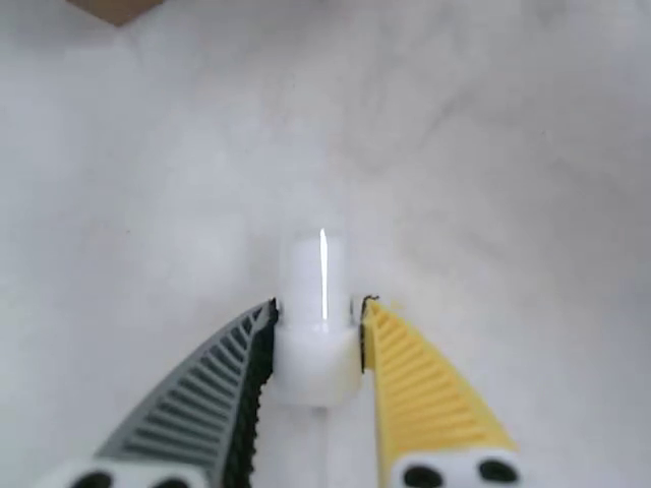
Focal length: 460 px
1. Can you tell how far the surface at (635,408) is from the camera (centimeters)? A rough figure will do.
13 centimeters
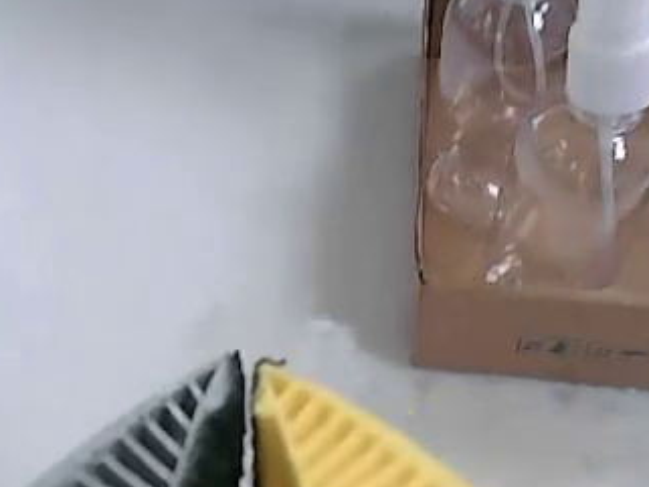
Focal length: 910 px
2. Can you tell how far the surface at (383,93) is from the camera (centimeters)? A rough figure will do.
38 centimeters
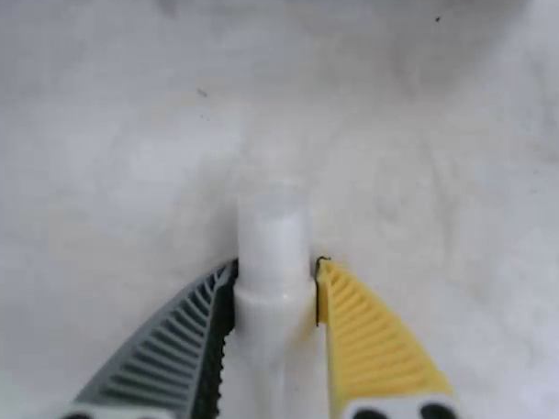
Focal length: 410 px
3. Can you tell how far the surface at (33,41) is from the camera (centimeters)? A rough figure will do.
12 centimeters
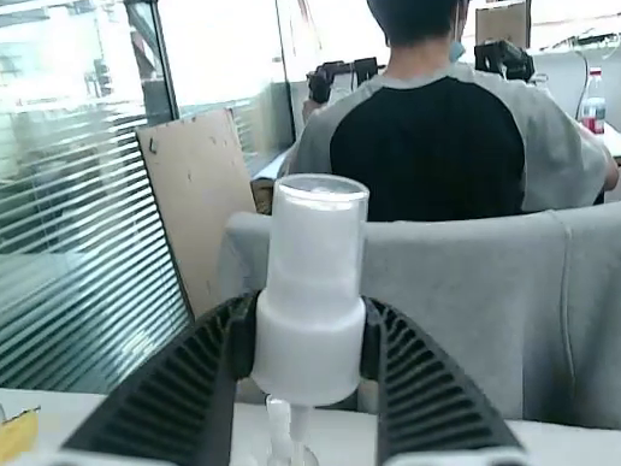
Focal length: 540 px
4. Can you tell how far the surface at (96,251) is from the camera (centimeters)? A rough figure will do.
124 centimeters
